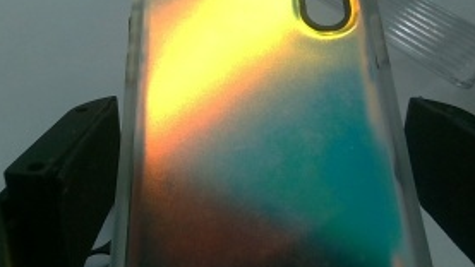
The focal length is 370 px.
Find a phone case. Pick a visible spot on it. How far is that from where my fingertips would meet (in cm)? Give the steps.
Where the fingertips would meet: at (256, 121), depth ≈ 11.2 cm
Phone case: at (270, 228), depth ≈ 7.6 cm
Ahead = object depth − fingertip depth = 7.6 − 11.2 = -3.6 cm
Right of the fingertips ≈ 0.0 cm
Down from the fingertips ≈ 2.1 cm
Straight-line distance = √(ahead² + right² + down²) = √((-3.6)² + 0.0² + 2.1²) = 4.2 cm
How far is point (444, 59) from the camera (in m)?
0.28
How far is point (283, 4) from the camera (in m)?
0.10
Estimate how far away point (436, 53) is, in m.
0.29
